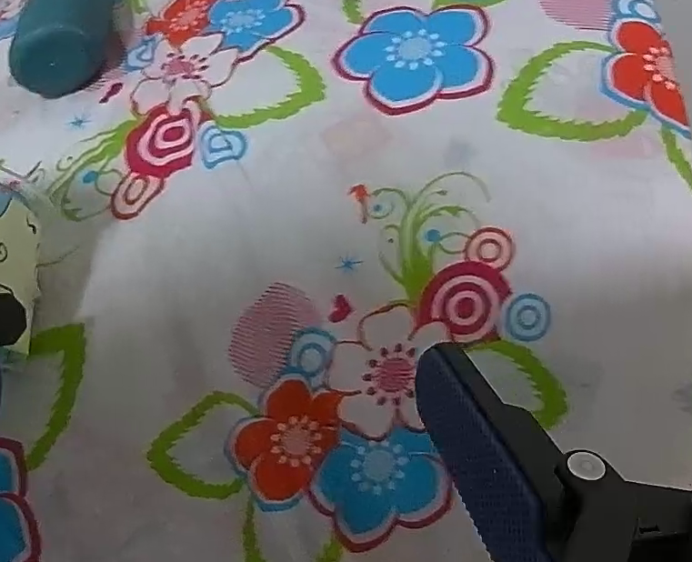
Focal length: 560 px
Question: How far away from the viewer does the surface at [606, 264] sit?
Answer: Around 17.4 cm.

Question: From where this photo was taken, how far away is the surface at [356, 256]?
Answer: Around 19.9 cm.

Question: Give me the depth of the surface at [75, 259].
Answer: Around 22.8 cm.

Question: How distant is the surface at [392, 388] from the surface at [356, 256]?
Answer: Around 5.1 cm.

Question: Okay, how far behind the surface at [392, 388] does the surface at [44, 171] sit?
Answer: Around 9.9 cm.

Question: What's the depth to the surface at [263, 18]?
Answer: Around 29.8 cm.

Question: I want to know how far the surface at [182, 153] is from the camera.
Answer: Around 24.9 cm.

